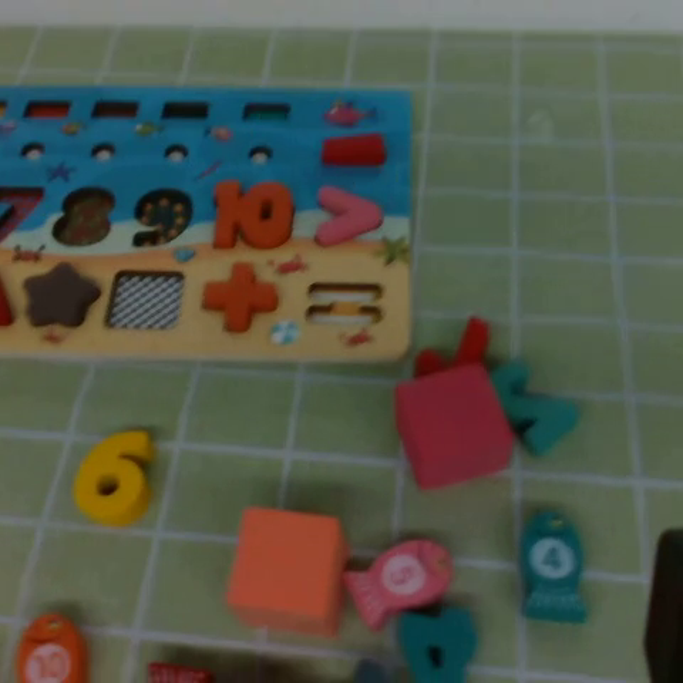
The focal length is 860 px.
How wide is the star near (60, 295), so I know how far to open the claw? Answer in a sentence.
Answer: The width across the star near (60, 295) works out to 33 millimetres.
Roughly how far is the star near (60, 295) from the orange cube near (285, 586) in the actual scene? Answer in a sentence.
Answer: The segment joining the star near (60, 295) and the orange cube near (285, 586) has a length of 191 millimetres.
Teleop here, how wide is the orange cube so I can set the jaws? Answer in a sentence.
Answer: The orange cube has a width of 39 millimetres.
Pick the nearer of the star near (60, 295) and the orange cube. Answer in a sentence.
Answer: Of the star near (60, 295) and the orange cube, nearest the camera position is the orange cube.
